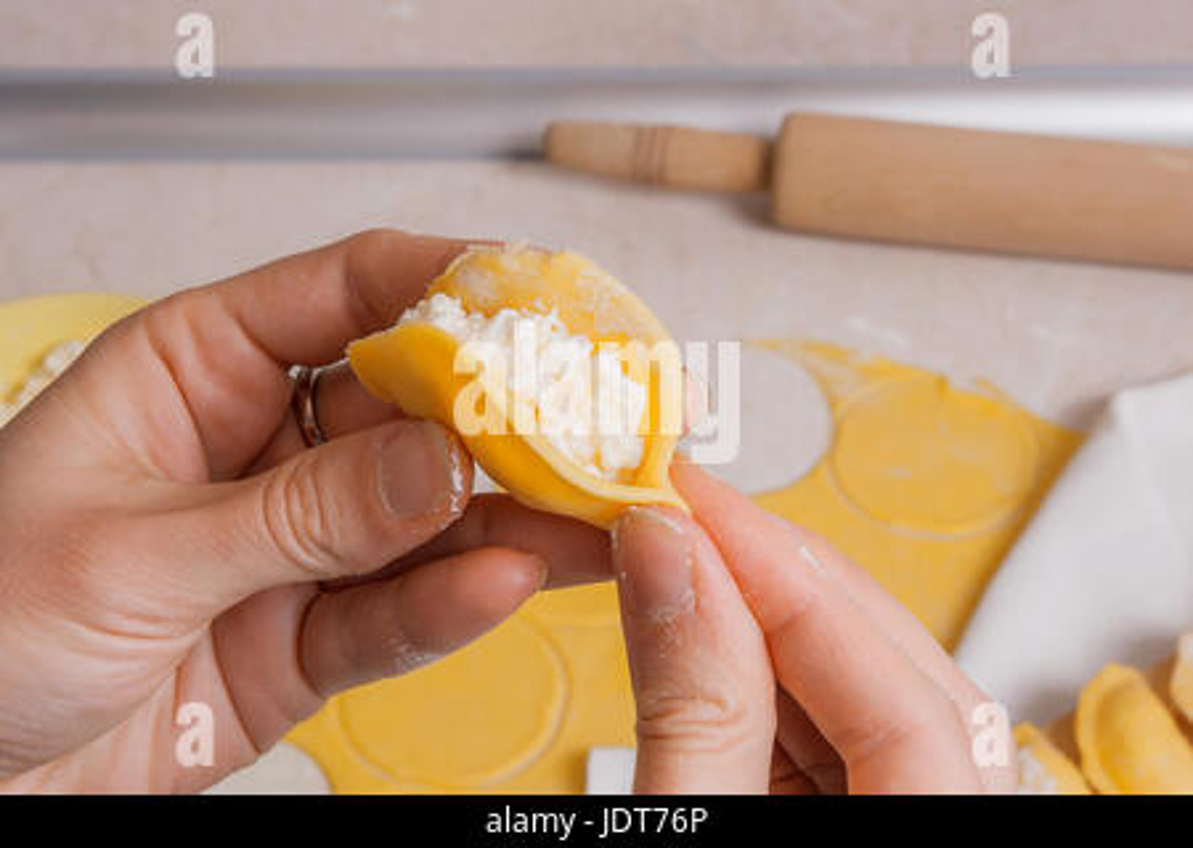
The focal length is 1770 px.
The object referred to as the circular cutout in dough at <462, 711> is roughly 7.3 centimetres long.
